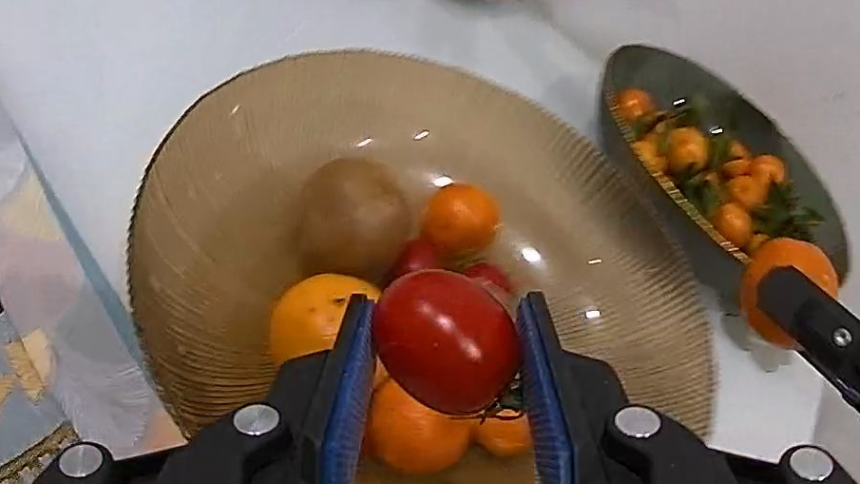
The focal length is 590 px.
Estimate depth: the red tomato @ (x=445, y=337).
A: 11.0 cm
B: 20.9 cm
A
Edge to edge, how wide is the red tomato @ (x=445, y=337)?
A: 5.2 cm
B: 8.6 cm
C: 3.1 cm
C
What is the depth value of the big orange @ (x=308, y=315)?
A: 22.6 cm
B: 42.6 cm
A
